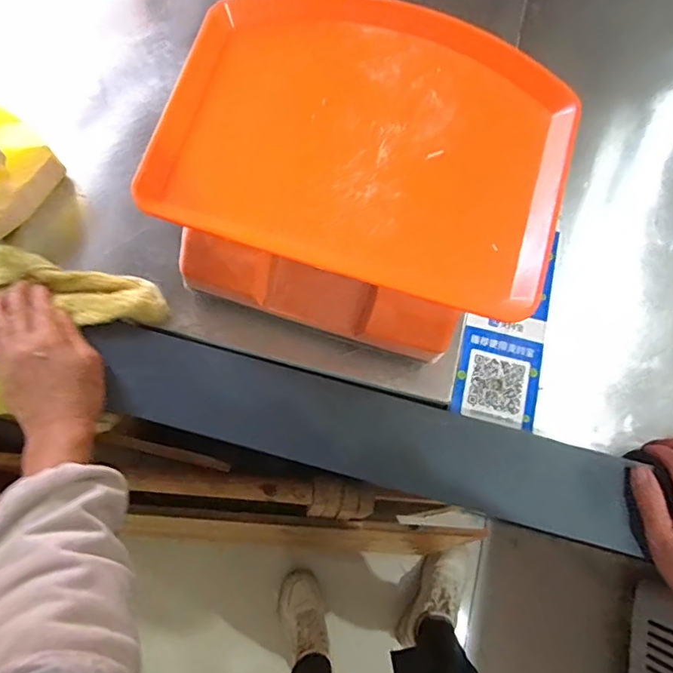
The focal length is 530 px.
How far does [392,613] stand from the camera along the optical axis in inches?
46.11

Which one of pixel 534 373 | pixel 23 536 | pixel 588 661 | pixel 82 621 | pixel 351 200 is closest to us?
pixel 82 621

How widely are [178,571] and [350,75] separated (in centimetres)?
102.7

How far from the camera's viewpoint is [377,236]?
1.266 ft

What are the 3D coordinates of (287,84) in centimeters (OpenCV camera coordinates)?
(-3.9, -19.9, 40.9)

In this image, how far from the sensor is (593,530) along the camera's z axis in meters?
0.464

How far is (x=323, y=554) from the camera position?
44.73 inches

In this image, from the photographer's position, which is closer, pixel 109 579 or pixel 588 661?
pixel 109 579

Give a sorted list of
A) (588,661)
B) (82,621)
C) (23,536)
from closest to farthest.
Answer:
1. (82,621)
2. (23,536)
3. (588,661)

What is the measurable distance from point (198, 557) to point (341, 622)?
33.1 centimetres

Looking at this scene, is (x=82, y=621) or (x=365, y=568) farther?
(x=365, y=568)

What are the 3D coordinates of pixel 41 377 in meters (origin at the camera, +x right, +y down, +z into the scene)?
(-0.239, 0.033, 0.411)

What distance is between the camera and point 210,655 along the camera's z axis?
3.409 ft

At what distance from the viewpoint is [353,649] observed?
1.059m

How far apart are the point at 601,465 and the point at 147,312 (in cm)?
42.1

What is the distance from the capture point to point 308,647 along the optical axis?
102.2 cm

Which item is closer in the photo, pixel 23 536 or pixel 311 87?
pixel 23 536

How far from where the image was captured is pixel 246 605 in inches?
42.97

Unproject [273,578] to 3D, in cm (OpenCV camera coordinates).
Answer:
(-13.6, 51.4, 112.1)

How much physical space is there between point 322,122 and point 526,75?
162 mm

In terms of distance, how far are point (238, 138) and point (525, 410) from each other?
356 millimetres

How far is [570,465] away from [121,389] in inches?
15.81

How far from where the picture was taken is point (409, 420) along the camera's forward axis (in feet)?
1.567
